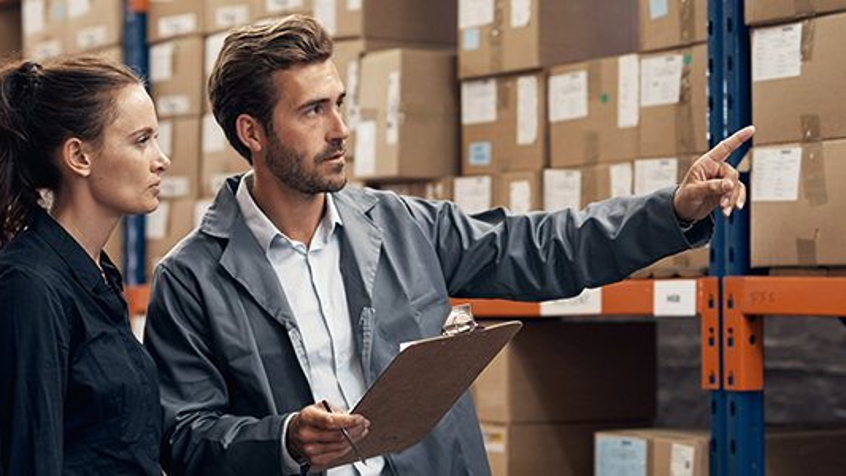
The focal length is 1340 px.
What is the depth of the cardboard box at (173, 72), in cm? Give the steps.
Opposite edges: (176, 38), (176, 117)
Actual size ~ 27.2 cm
Apparent size = 117 - 38 = 79 px
Distance = focal length * actual size / apparent size = 1340 * 27.2 / 79 = 461.4 cm
